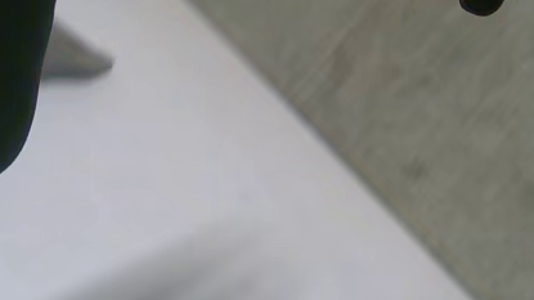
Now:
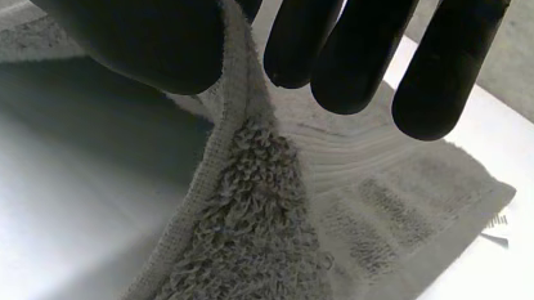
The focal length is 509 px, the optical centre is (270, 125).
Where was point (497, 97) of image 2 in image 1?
[445, 270]
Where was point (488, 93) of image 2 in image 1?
[438, 264]
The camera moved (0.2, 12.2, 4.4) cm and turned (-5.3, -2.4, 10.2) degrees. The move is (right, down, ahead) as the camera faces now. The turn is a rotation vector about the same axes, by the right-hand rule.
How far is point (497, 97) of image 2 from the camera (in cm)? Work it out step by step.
Same point in image 1: (445, 270)
Lens distortion: small
Without the rotation = (445, 270) rotated by (5.3, 2.4, -10.2) degrees = (484, 188)
Shift in y = 188 - 97 = 91 px
Pixels from centre = 188 - 125 = 63 px
Depth = (focal length * move down - pixels from centre * move ahead) / shift = (509 * 12.2 - 63 * 4.4) / 91 = (6209.8 - 277.2) / 91 = 5932.6 / 91 = 65.2 cm
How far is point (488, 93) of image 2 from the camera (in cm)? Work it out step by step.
Same point in image 1: (438, 264)
Lens distortion: small
Without the rotation = (438, 264) rotated by (5.3, 2.4, -10.2) degrees = (477, 183)
Shift in y = 183 - 93 = 90 px
Pixels from centre = 183 - 125 = 58 px
Depth = (focal length * move down - pixels from centre * move ahead) / shift = (509 * 12.2 - 58 * 4.4) / 90 = (6209.8 - 255.2) / 90 = 5954.6 / 90 = 66.2 cm
